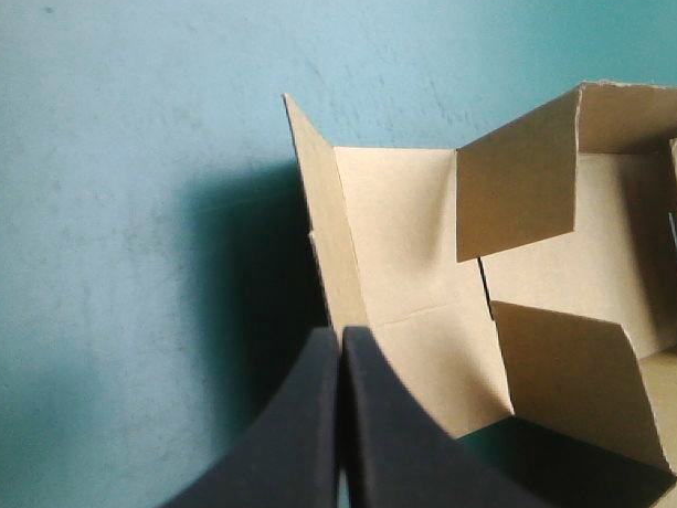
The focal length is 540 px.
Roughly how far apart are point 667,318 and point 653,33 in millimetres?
361

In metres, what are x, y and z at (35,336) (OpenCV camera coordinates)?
(-0.121, 0.033, 0.223)

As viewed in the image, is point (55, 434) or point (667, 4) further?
point (667, 4)

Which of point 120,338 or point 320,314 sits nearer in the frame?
point 120,338

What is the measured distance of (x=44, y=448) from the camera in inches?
8.58

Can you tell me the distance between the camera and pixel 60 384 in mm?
225

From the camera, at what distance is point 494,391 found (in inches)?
13.26

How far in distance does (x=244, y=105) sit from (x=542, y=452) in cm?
27.1

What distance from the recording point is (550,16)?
0.495 m

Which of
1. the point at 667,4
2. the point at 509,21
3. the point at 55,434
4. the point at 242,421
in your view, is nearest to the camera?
the point at 55,434

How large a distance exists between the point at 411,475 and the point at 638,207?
437 millimetres

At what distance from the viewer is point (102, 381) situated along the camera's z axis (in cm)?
23.3

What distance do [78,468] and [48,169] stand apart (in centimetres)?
12.5

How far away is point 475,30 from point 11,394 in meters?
0.392

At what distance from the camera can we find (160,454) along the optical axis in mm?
241

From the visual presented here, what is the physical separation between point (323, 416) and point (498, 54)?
423 mm

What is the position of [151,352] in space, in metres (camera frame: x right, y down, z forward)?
(-0.083, 0.044, 0.246)

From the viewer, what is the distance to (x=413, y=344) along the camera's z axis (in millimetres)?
311

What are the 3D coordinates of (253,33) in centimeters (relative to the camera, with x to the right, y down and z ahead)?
(-4.9, -12.7, 30.9)

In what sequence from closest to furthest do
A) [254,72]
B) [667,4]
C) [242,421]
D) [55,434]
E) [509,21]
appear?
1. [55,434]
2. [242,421]
3. [254,72]
4. [509,21]
5. [667,4]

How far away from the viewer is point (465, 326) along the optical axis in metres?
0.333

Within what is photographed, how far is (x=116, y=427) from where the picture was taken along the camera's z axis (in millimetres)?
233
